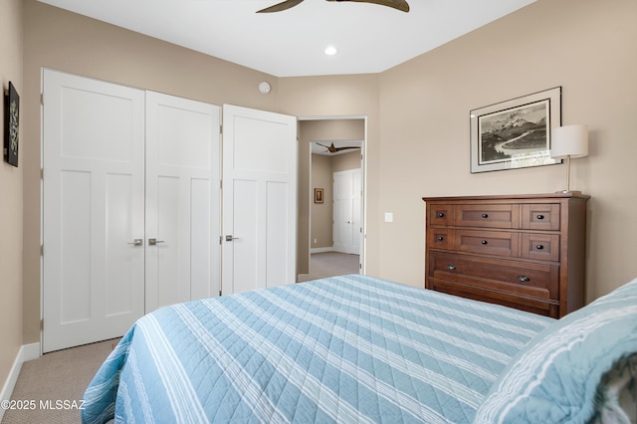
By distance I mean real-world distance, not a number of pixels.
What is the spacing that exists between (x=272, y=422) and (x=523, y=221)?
2.21 m

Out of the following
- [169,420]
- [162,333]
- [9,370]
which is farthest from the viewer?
[9,370]

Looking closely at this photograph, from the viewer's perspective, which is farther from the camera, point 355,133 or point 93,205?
point 355,133

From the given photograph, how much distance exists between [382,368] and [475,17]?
3.18m

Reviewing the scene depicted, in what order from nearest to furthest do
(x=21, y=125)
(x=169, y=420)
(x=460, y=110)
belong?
(x=169, y=420) < (x=21, y=125) < (x=460, y=110)

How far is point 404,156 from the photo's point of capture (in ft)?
12.0

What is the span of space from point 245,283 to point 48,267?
1.79m

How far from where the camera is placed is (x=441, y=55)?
328 centimetres

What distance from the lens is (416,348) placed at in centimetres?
104

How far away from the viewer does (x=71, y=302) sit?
2.66 metres

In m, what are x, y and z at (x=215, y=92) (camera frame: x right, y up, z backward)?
(-1.19, 1.38, -3.50)

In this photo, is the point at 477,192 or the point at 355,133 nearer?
the point at 477,192

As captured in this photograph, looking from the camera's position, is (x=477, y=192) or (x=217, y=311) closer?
(x=217, y=311)

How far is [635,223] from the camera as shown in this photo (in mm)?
2051

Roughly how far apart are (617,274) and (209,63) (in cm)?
417

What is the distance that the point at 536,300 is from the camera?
6.91 feet

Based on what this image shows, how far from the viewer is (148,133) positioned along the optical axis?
3021 mm

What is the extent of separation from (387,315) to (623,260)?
192cm

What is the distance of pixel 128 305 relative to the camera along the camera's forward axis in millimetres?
2922

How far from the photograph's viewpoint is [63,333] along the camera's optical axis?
2.63m

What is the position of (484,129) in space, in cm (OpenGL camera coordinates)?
(159, 79, -292)

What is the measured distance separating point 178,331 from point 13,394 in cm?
181

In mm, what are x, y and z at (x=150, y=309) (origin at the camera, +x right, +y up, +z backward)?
(-1674, -968, -3033)
